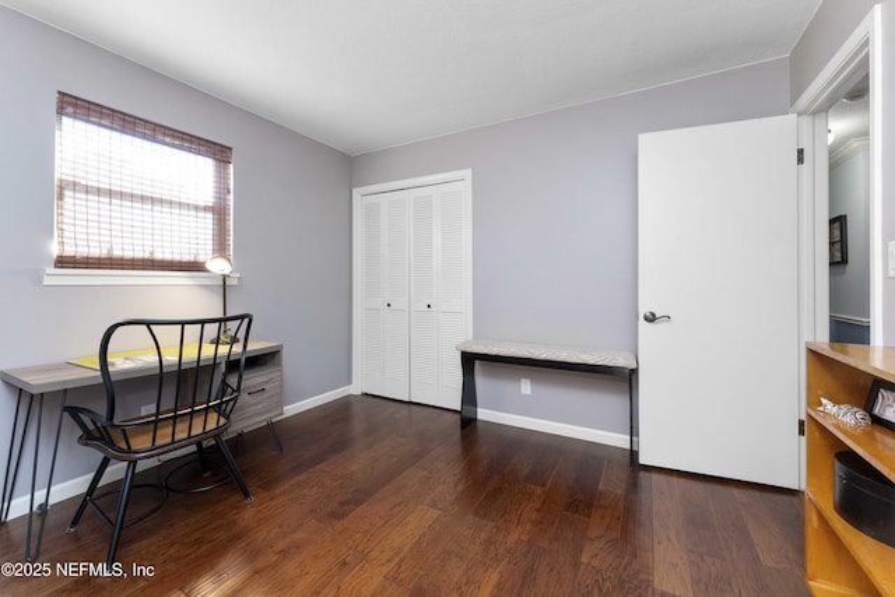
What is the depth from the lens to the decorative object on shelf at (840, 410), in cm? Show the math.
Edge pixels: (817, 406), (871, 423)
Real span across the view: about 16.8 cm
Span in the image = sqrt((871 - 817)^2 + (423 - 406)^2) = 57 px
Focal length: about 370 px
Distance from the camera = focal length * real span / span in the image = 370 * 16.8 / 57 = 109.1 cm
